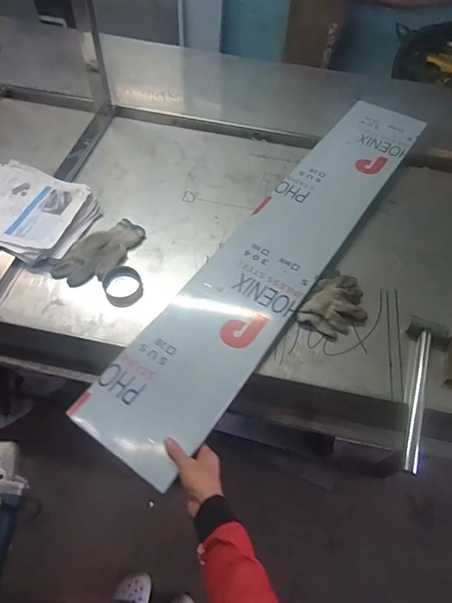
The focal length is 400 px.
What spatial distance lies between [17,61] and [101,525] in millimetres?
1592

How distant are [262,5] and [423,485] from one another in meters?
2.059

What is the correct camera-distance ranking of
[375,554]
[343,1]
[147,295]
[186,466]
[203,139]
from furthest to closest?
[343,1] > [375,554] > [203,139] > [147,295] > [186,466]

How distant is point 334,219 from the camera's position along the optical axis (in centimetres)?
93.6

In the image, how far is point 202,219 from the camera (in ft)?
3.202

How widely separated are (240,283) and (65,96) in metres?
0.887

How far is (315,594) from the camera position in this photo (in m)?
1.293

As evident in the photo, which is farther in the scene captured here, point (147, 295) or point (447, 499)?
point (447, 499)

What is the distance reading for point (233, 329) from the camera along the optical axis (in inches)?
30.32

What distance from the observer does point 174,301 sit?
80.2 centimetres

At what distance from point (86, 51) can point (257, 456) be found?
4.762 feet

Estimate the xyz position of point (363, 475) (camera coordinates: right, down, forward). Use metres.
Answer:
(0.475, 0.600, 1.380)

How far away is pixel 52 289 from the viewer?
2.740ft

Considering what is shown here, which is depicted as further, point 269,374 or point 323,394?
point 323,394

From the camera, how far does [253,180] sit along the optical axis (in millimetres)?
1068

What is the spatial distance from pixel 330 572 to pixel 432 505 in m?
0.405

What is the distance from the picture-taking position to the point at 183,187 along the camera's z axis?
103.5cm

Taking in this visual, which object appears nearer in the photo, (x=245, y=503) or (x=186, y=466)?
(x=186, y=466)

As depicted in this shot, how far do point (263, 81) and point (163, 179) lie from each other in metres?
0.816

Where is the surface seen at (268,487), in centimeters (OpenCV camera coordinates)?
(15.1, 65.7, 141.4)

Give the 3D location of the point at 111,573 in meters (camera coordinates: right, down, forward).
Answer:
(-0.362, 0.863, 1.268)

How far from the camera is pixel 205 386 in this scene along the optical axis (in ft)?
2.315

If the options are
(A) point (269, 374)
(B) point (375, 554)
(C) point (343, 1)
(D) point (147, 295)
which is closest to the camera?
(A) point (269, 374)
